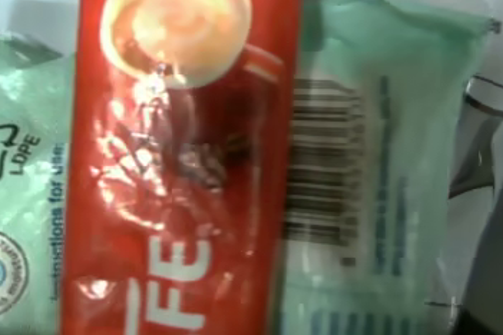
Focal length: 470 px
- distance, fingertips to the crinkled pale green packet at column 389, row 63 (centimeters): 6
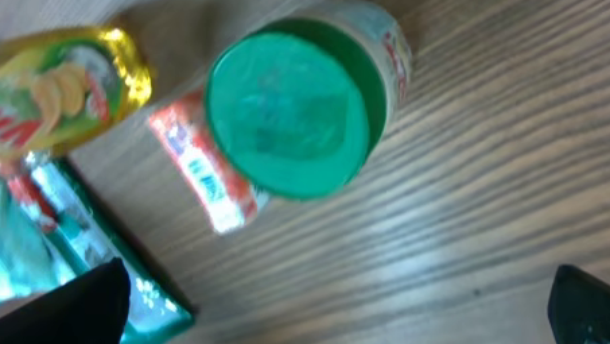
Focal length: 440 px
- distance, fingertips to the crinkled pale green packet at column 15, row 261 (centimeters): 38
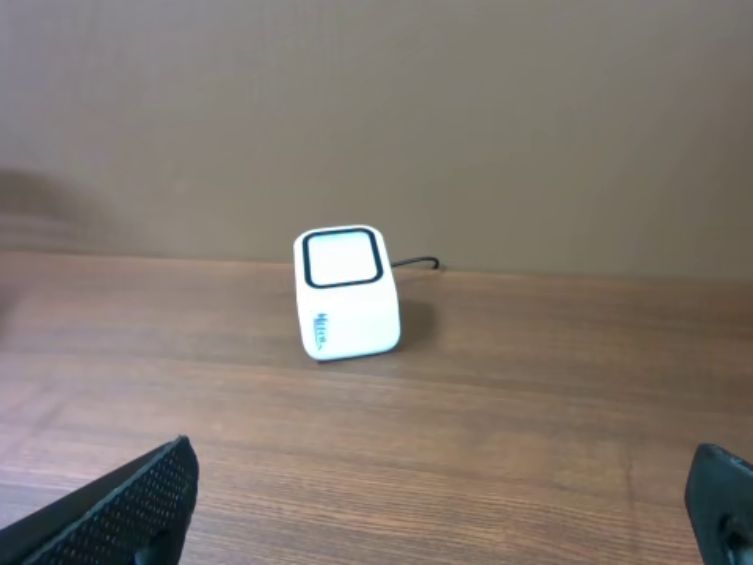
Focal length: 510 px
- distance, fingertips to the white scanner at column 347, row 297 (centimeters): 38
